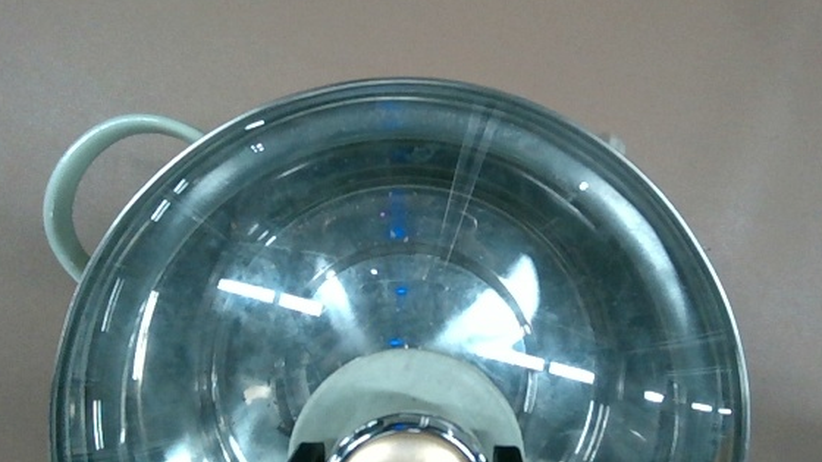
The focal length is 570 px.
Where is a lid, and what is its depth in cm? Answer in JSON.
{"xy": [353, 222], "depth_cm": 21.3}
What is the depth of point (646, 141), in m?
0.334
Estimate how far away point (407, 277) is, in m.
0.215
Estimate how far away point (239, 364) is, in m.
0.213
